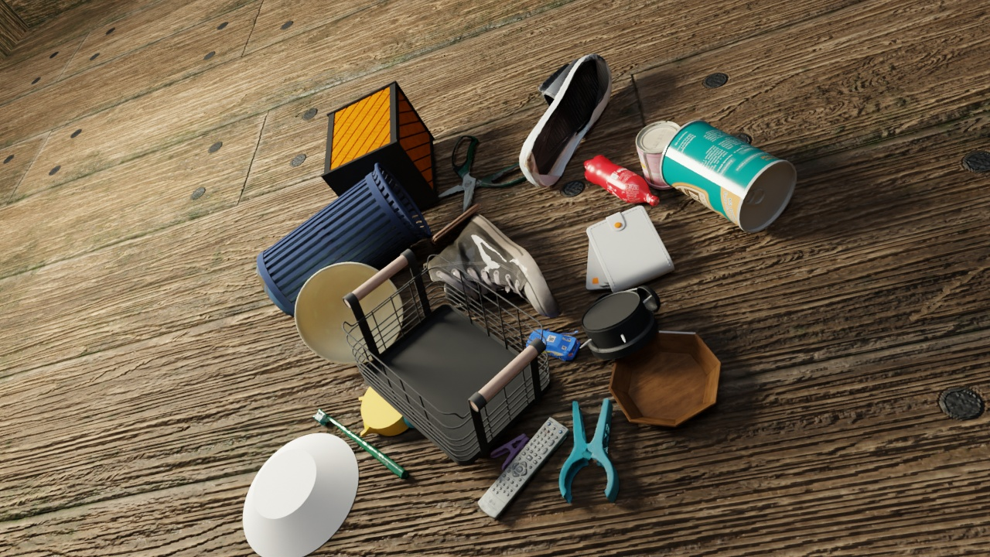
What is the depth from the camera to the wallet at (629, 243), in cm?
96.9
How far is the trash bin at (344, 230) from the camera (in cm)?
110.4
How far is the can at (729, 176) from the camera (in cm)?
94.0
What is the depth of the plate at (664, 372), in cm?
82.9
